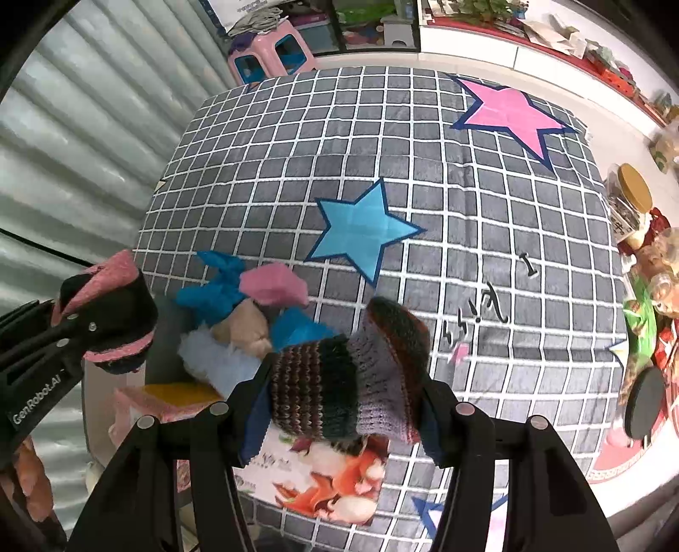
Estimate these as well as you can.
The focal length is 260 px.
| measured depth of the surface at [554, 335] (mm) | 218 |
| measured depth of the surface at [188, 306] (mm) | 250 |
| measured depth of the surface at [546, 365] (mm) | 213 |
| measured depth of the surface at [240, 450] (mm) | 61 |
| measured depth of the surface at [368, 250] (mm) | 286 |
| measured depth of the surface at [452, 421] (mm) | 70 |
